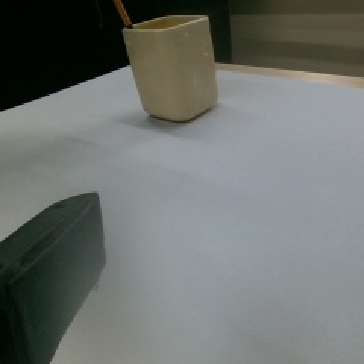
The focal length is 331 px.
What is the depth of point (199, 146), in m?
0.354
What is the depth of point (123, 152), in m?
0.364
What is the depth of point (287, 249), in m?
0.217
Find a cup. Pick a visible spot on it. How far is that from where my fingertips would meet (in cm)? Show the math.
Where the fingertips would meet: pixel (257, 200), depth: about 11.2 cm
Cup: pixel (171, 67), depth: about 36.5 cm
Forward = object depth - fingertip depth = 36.5 - 11.2 = 25.3 cm
Right of the fingertips: about -7.5 cm
Down from the fingertips: about -13.3 cm
Total distance = sqrt(forward^2 + right^2 + down^2) = sqrt(25.3^2 + (-7.5)^2 + (-13.3)^2) = 29.6 cm
